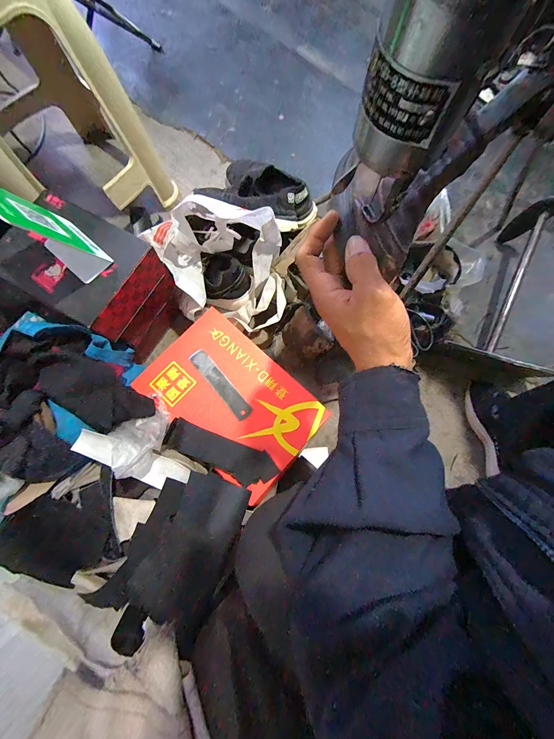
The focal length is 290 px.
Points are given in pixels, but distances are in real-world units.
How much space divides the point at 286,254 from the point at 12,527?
2.324ft

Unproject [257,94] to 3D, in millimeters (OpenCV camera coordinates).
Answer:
(-60, -834, 877)

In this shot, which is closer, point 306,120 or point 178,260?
point 178,260

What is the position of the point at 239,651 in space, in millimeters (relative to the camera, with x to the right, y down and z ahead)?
(-50, 375, 385)

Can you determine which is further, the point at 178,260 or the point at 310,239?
the point at 178,260

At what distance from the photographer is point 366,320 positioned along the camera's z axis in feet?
0.743

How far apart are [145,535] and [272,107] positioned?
45.41 inches

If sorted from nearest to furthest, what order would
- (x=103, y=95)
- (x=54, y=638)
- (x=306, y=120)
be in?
(x=54, y=638) → (x=103, y=95) → (x=306, y=120)

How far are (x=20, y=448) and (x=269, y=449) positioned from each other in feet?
1.220

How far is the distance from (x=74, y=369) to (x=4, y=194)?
0.247m

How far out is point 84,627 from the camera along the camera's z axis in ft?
1.460

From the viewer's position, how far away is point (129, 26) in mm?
806

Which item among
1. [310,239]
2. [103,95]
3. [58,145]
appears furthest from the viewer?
[58,145]

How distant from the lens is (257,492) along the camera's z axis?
0.502m

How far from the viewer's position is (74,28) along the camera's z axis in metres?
0.431

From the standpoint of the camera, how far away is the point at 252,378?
1.820 ft

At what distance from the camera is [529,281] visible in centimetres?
75.8

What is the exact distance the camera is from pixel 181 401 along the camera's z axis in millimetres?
533

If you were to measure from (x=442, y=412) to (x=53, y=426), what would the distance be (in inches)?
30.19

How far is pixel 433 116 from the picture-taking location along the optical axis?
0.152 m

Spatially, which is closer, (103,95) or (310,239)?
(310,239)

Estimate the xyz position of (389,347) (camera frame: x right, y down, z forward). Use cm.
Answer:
(8.8, -1.8, 22.8)

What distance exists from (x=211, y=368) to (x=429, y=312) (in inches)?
19.64
